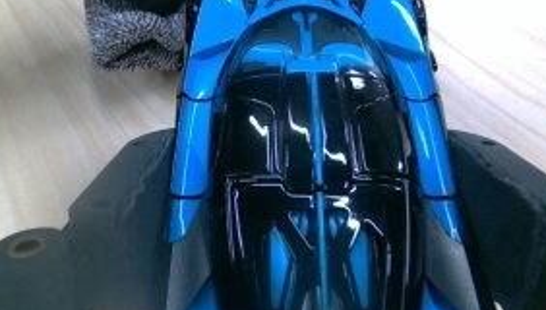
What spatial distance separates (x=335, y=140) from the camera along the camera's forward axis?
78 mm

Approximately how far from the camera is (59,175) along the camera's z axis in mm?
197

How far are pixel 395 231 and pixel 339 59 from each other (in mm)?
37

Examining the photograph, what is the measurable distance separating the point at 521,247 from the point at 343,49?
0.050 m

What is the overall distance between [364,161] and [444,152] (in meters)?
0.018

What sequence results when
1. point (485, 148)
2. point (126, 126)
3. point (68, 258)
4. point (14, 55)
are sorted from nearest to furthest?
1. point (68, 258)
2. point (485, 148)
3. point (126, 126)
4. point (14, 55)

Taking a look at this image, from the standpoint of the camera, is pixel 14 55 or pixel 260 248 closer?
pixel 260 248

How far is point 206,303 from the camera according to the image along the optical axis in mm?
70

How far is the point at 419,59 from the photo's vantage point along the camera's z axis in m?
0.090

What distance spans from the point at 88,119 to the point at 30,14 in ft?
0.369

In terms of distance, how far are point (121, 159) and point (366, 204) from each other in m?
0.046

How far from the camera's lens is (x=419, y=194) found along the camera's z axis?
79 mm

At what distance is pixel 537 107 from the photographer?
0.190 meters

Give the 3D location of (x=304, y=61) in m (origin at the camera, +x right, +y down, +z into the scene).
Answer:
(0.007, -0.020, 0.087)

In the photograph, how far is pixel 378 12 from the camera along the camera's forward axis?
98 mm

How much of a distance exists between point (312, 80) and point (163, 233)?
0.041m

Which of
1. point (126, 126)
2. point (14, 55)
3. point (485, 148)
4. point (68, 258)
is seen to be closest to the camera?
point (68, 258)

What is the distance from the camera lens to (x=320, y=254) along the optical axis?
0.072 meters

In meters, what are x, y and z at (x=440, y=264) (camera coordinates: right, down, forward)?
(0.029, 0.019, 0.074)

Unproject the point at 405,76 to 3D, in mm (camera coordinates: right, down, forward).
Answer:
(28, -17, 89)

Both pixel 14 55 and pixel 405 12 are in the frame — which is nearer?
pixel 405 12

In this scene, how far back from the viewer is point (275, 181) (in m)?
0.076
